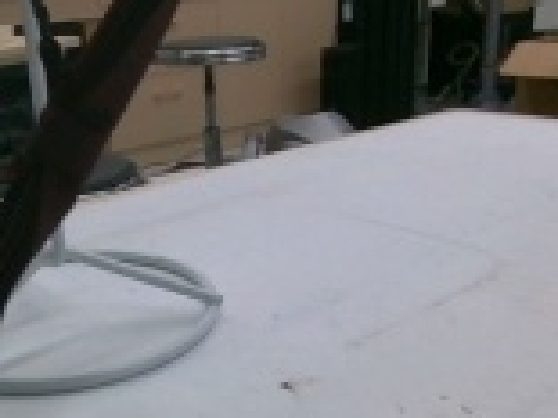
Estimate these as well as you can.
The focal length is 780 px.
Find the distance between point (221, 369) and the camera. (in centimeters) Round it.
28 centimeters
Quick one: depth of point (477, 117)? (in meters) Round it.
0.73 meters
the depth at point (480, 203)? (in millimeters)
477 millimeters
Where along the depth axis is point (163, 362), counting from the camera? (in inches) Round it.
11 inches
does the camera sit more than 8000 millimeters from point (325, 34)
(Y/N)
N
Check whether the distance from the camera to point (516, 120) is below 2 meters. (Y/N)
Y
